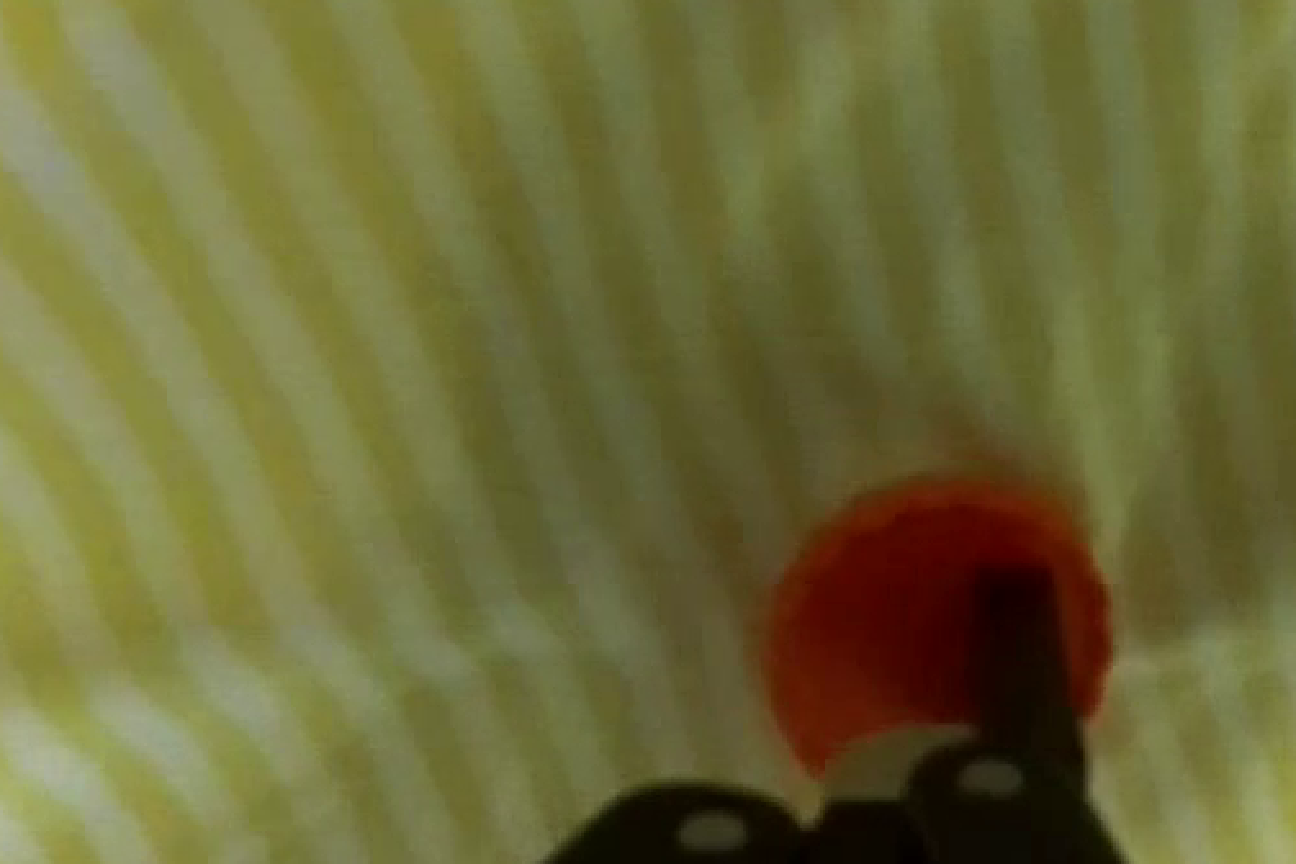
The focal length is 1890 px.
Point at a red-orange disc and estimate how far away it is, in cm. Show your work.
Pixel: (865, 618)
Endpoints: (762, 651), (1099, 576)
Size in the image = √((1099 - 762)² + (651 - 576)²) = 345 px
True size ≈ 3.0 cm
Depth = focal length · true size / size in the image = 1890 · 3.0 / 345 = 16.4 cm
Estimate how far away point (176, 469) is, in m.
0.149
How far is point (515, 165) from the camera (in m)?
0.143
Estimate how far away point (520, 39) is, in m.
0.138
